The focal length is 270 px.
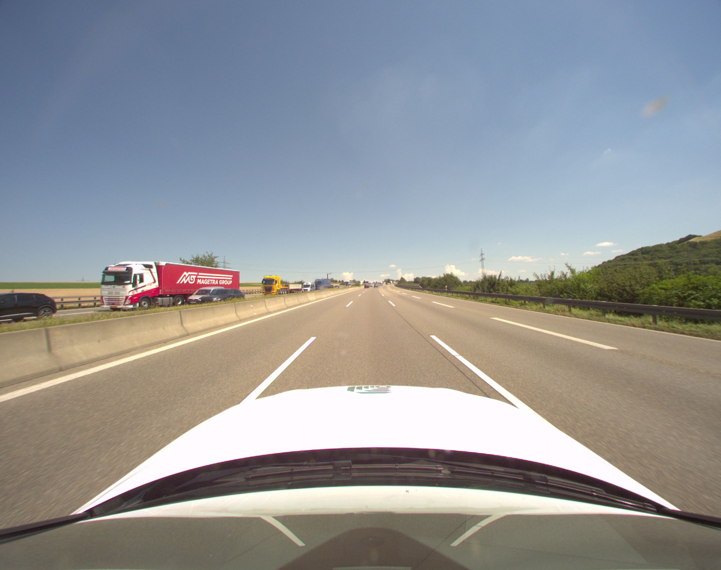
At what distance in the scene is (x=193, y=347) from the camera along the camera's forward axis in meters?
7.00

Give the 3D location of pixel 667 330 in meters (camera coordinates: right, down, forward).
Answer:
(9.49, 1.46, 8.48)

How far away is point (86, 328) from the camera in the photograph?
5.76m

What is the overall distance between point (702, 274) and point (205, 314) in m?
20.1

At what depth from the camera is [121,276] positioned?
860 inches

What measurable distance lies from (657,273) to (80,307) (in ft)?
137

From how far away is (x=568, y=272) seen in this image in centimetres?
2187

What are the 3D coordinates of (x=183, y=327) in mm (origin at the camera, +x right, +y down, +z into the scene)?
(-5812, 1383, 8593)

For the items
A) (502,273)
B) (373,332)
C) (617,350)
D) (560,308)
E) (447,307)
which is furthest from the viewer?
(502,273)

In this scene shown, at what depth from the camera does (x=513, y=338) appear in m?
7.65

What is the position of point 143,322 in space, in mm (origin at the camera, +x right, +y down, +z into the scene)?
(-5932, 1028, 7201)

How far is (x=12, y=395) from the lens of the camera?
3.93m

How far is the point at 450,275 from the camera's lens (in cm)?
5093

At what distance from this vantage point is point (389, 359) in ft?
18.3

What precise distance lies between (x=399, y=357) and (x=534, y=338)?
4.36 meters

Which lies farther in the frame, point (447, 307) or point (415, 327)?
point (447, 307)

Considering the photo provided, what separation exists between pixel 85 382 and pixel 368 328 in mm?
7084

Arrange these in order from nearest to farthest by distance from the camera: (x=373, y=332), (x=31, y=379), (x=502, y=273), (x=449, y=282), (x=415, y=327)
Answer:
(x=31, y=379), (x=373, y=332), (x=415, y=327), (x=502, y=273), (x=449, y=282)

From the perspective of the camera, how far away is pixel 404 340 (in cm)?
750

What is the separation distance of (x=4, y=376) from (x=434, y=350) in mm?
7653

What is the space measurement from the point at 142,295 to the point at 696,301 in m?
32.4

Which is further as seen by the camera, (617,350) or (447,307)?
(447,307)

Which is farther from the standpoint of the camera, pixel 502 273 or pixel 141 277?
pixel 502 273
